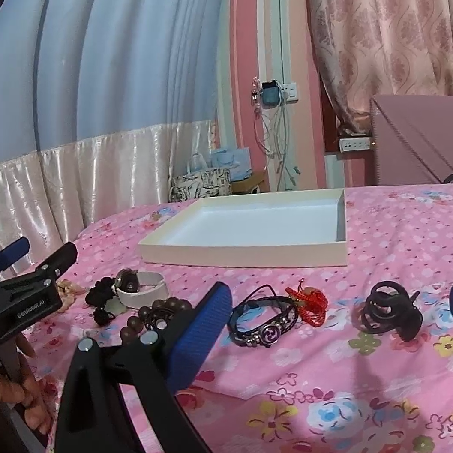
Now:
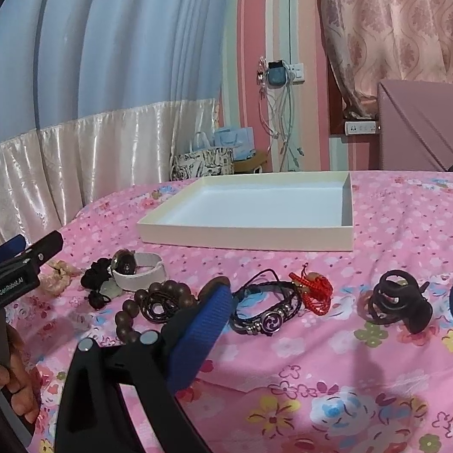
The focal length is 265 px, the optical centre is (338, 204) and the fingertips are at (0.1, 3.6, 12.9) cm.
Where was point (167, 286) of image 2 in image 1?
[170, 302]
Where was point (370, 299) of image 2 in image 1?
[363, 310]
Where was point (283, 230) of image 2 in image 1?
[279, 249]
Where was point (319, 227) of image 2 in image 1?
[315, 244]
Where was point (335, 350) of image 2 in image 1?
[330, 358]
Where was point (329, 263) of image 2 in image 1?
[325, 278]
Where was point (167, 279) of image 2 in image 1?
[169, 296]
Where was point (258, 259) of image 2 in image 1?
[256, 276]
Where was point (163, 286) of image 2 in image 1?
[165, 303]
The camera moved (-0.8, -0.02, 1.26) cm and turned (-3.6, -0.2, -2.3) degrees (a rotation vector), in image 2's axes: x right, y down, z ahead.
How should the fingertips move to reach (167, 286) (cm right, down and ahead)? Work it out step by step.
In image 1: (170, 302)
Lens distortion: too large to triangulate
Estimated depth ≈ 21.8 cm
Right of the camera ≈ -17.4 cm
Down from the camera ≈ 8.3 cm
Offset = (right, down, depth) - fingertips = (-17.4, 8.3, 21.8) - (0.1, 3.6, 12.9) = (-17.5, 4.7, 8.9) cm
Between the fingers? no
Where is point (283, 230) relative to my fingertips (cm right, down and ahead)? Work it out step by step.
In image 1: (279, 249)
Lens distortion: small
Without the rotation = (279, 249) rotated by (3.6, 0.2, 2.3) degrees = (279, 230)
Disparity in x = 279 - 283 = -4 px, too small to triangulate
Estimated depth ≈ 30.7 cm
Right of the camera ≈ -6.5 cm
Down from the camera ≈ 3.1 cm
Offset = (right, down, depth) - fingertips = (-6.5, 3.1, 30.7) - (0.1, 3.6, 12.9) = (-6.6, -0.5, 17.8) cm
Between the fingers? no
